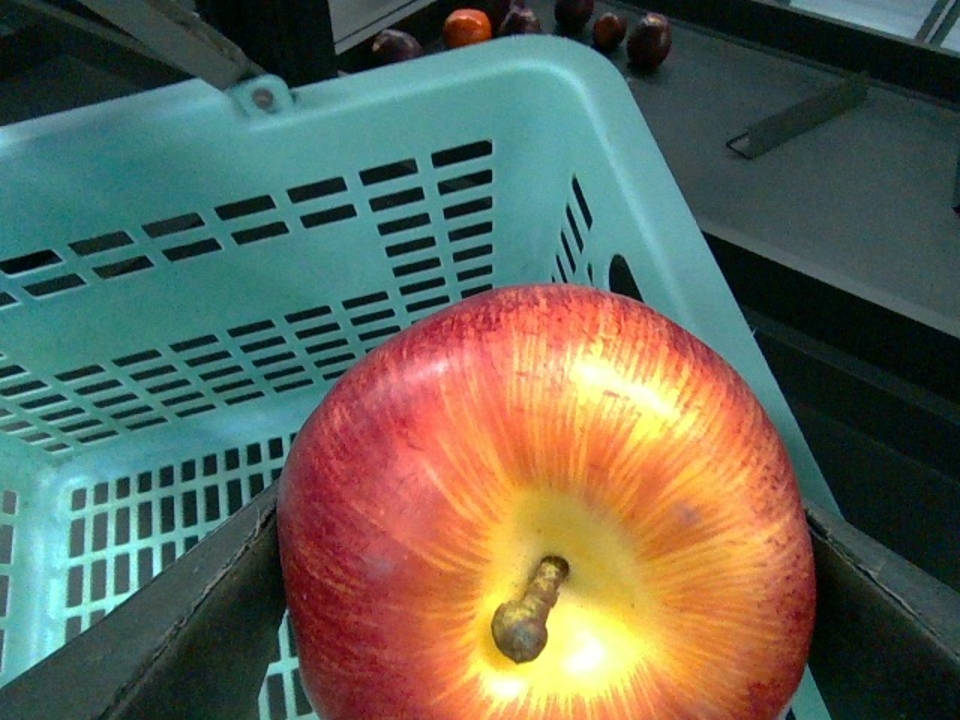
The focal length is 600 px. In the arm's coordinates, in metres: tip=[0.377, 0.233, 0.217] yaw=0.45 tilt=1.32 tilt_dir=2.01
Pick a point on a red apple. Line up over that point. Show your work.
Red apple: pixel (548, 512)
Going straight down, the gripper lands at: (527, 501)
Gap right in the image ≈ -0.002 m
Gap up in the image ≈ -0.017 m
Image right, in the arm's axes = (cos(yaw), sin(yaw)) = (cos(0.45), sin(0.45)) = (0.900, 0.435)
Image up, in the arm's axes = (-sin(yaw), cos(yaw)) = (-0.435, 0.900)
Move = gap right × image right + gap up × image up = -0.002 × (0.900, 0.435) + (-0.017) × (-0.435, 0.900) = (0.006, -0.016) m
Target = tip + move = (0.377, 0.233) + (0.006, -0.016) = (0.383, 0.217) m
Distance to move = √(0.006² + (-0.016)²) = 0.017 m
Lined up before the move (within 0.02 m)? 0.017 < 0.02, so yes
